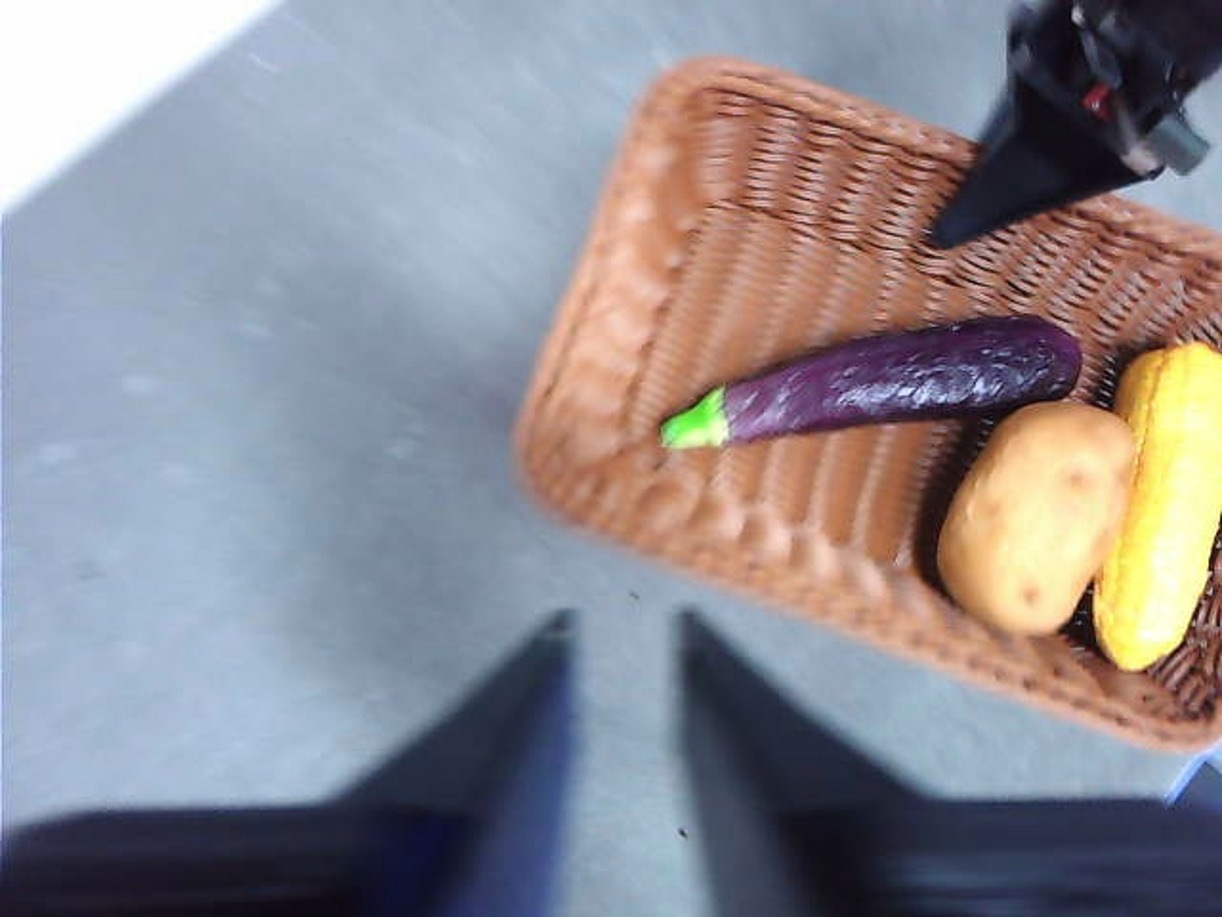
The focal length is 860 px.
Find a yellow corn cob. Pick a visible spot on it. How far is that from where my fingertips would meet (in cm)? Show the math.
Where the fingertips would meet: pixel (624, 635), depth ≈ 13.3 cm
Yellow corn cob: pixel (1165, 501), depth ≈ 34.9 cm
Ahead = object depth − fingertip depth = 34.9 − 13.3 = 21.6 cm
Right of the fingertips ≈ 21.7 cm
Down from the fingertips ≈ -1.0 cm
Distance = √(ahead² + right² + down²) = √(21.6² + 21.7² + (-1.0)²) = 30.6 cm
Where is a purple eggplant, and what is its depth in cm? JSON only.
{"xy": [898, 379], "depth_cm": 38.3}
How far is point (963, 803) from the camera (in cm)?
5.7
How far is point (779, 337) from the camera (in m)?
0.425
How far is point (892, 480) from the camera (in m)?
0.421
